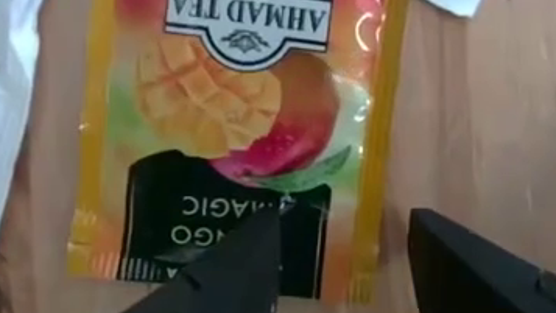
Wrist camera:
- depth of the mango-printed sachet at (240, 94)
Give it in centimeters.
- I'd say 10.1 centimeters.
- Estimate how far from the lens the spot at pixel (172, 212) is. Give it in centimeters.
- The camera is 10.2 centimeters from the spot at pixel (172, 212).
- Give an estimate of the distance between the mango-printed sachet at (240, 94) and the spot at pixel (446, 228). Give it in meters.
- Approximately 0.047 meters.
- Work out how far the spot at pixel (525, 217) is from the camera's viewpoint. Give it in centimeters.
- Approximately 10.4 centimeters.
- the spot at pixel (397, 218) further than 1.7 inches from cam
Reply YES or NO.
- YES
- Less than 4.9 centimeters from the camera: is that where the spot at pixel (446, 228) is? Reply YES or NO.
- NO
